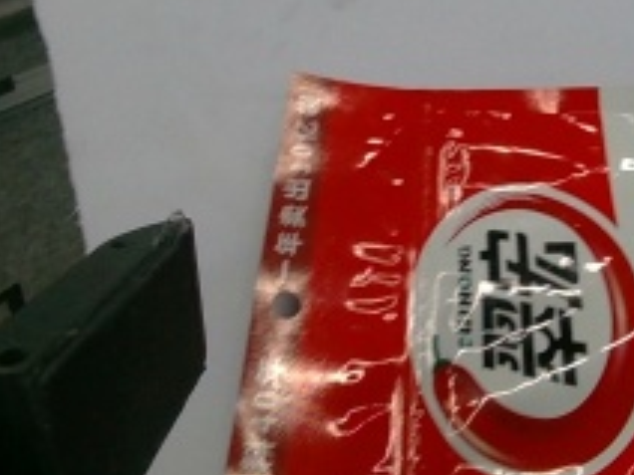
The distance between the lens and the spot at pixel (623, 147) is 19.0 cm.
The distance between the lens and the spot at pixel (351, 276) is 18.5 cm.
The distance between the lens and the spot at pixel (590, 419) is 15.4 cm.
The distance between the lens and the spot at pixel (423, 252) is 18.6 cm.
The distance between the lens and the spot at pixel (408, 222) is 19.1 cm.
